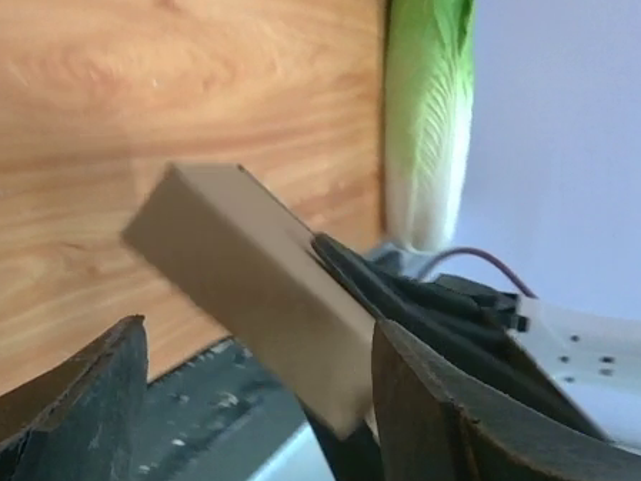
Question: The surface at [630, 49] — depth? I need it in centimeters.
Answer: 72.2

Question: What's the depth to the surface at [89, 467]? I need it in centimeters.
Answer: 9.4

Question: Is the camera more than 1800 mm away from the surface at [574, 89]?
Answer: No

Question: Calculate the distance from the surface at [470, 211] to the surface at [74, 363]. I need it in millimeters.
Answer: 789

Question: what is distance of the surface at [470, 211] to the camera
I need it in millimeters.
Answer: 852

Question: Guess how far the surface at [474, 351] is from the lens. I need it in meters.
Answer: 0.200

